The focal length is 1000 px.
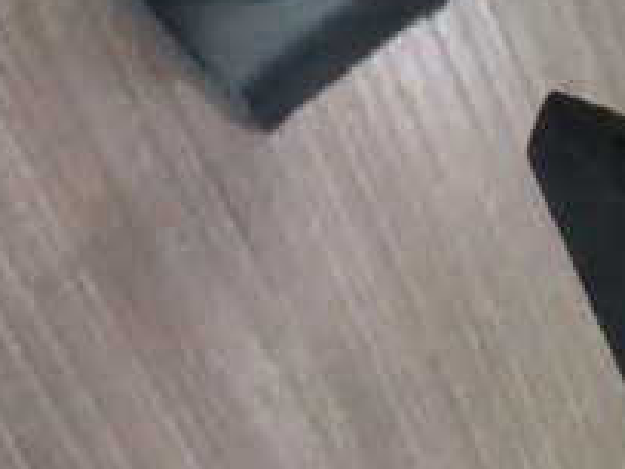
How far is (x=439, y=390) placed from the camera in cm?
25.6

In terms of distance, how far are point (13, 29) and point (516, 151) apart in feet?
0.384

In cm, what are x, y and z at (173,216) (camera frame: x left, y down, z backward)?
(3.2, -0.4, -23.0)

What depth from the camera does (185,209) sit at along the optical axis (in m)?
0.231

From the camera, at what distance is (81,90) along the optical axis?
21.8cm

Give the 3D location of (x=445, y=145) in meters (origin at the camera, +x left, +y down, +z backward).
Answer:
(-0.028, -0.021, -0.241)

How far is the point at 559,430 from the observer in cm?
26.6

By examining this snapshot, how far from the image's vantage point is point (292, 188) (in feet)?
0.772

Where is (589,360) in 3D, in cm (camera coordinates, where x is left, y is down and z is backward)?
(-6.3, 2.9, -26.3)

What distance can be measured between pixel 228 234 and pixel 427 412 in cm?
6.6

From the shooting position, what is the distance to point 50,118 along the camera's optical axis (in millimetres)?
218

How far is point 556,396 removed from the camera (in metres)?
0.263

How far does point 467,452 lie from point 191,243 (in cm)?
8.6

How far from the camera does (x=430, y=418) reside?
0.845ft

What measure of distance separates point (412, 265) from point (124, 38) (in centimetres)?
8.5

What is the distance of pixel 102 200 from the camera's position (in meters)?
0.226
